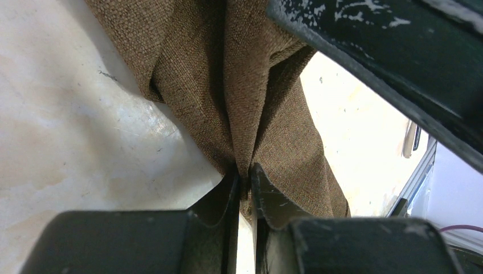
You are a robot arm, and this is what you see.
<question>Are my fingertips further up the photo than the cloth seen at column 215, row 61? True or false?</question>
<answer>False</answer>
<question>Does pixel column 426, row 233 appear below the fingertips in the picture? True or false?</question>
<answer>True</answer>
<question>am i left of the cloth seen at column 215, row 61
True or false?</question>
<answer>False</answer>
